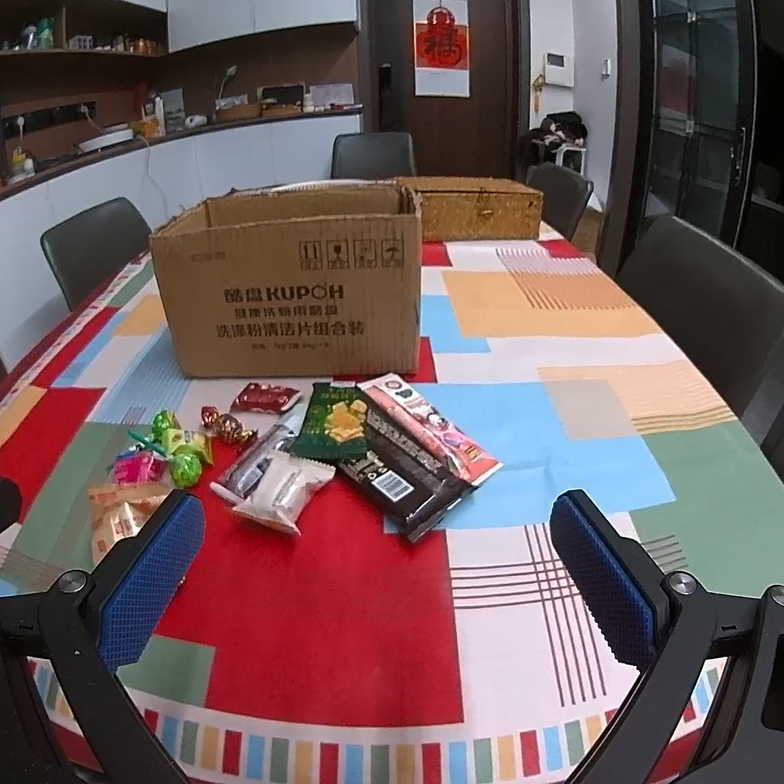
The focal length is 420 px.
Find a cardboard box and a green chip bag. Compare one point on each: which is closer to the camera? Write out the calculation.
Cardboard box: pixel (305, 280), depth: about 33.0 cm
Green chip bag: pixel (331, 434), depth: about 29.4 cm
Compare the depths: 29.4 < 33.0
Closer to the camera: green chip bag
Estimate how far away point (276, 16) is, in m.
1.494
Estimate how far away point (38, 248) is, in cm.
90.4
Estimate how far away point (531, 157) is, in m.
2.157
